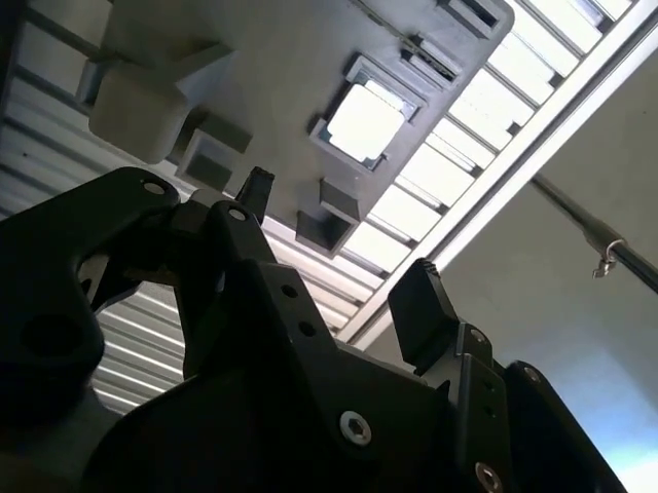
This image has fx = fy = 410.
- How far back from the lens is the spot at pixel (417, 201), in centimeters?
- 33.1 cm.
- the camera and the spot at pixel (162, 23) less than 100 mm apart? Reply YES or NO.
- NO.
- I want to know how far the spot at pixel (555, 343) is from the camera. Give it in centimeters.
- 158.9 cm.
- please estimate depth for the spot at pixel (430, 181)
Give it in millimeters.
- 322 mm.
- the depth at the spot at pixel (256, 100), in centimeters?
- 28.1 cm.
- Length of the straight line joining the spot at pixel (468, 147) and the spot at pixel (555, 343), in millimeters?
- 1574 mm.
